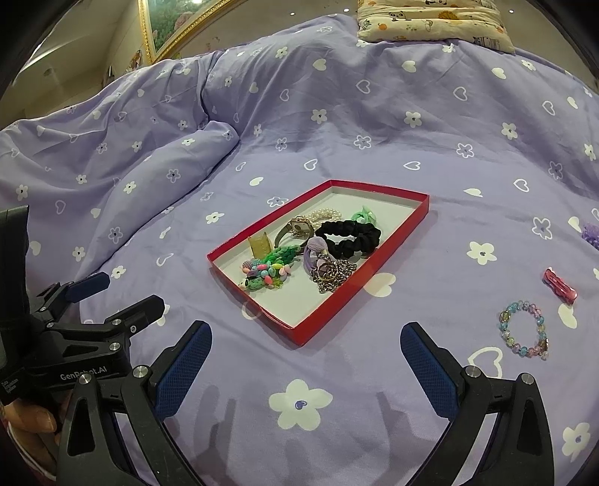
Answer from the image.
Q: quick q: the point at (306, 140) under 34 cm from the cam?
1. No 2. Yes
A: 1
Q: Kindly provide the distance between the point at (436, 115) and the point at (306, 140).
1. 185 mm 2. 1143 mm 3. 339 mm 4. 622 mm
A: 3
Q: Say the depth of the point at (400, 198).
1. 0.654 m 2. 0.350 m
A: 2
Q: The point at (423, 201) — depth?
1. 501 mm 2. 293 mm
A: 2
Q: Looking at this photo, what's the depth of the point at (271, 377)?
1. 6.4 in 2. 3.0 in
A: 1
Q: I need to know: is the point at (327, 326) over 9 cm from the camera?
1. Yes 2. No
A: 1
